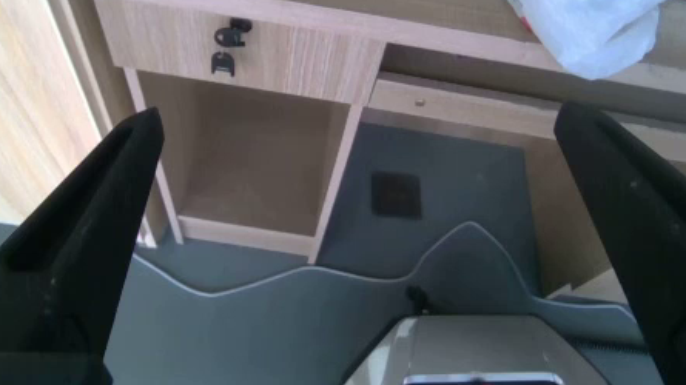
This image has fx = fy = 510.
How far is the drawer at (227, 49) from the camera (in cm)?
52.7
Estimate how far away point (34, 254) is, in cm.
8.9
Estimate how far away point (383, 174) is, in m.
1.167
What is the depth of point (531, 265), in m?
1.071
